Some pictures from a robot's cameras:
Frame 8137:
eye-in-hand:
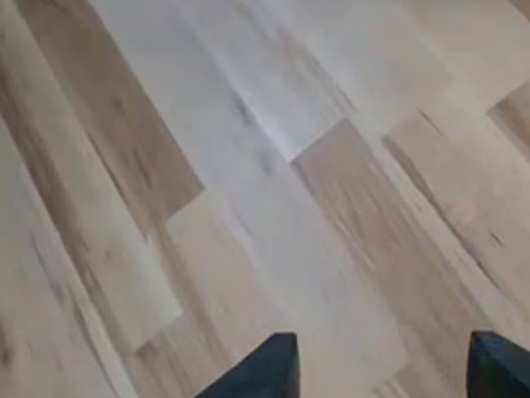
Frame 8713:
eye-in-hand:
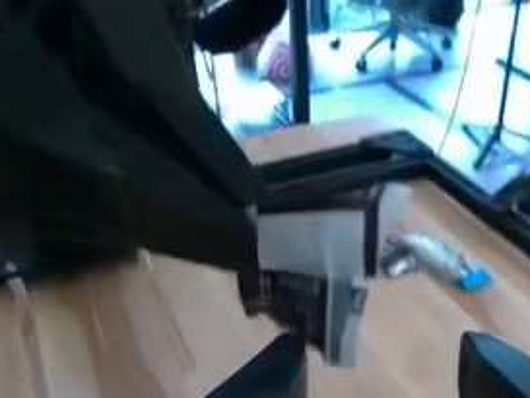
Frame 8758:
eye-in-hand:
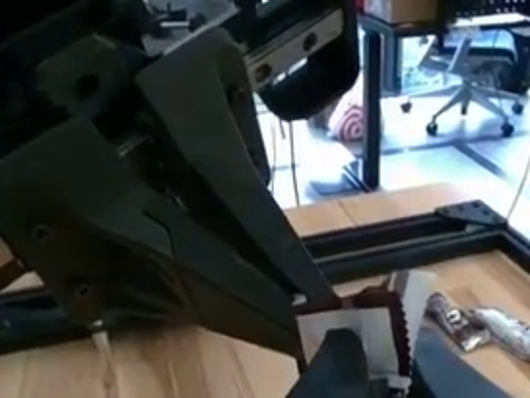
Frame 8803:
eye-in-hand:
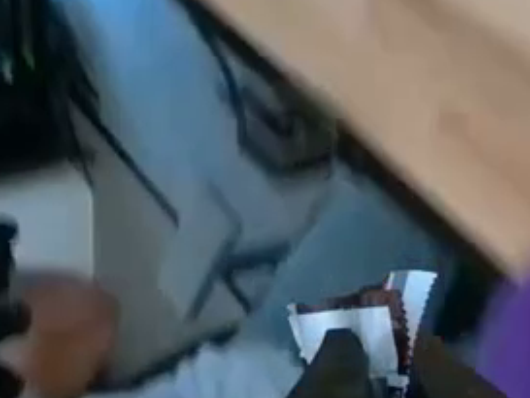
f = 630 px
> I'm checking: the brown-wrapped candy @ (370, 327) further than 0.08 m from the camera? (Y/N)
Y
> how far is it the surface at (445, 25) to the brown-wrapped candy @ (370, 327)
0.245 m
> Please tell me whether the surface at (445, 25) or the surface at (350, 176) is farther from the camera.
the surface at (350, 176)
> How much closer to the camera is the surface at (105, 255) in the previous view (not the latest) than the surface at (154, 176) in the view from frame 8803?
2.457 m
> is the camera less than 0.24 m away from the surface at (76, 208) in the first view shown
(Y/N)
N
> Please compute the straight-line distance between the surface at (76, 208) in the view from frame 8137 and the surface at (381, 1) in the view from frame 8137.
0.206 m
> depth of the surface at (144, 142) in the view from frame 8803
2.604 m
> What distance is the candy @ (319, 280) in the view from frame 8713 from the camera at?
0.120 m
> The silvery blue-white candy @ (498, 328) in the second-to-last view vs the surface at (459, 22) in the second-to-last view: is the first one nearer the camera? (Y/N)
Y
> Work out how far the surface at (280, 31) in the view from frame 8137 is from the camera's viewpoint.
0.354 m
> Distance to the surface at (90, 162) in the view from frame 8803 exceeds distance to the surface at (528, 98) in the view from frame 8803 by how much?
2.867 m
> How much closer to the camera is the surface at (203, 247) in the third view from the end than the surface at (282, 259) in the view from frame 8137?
0.164 m
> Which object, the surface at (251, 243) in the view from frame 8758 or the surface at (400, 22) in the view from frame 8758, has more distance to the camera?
the surface at (400, 22) in the view from frame 8758
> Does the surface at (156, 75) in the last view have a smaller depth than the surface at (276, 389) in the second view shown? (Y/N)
N
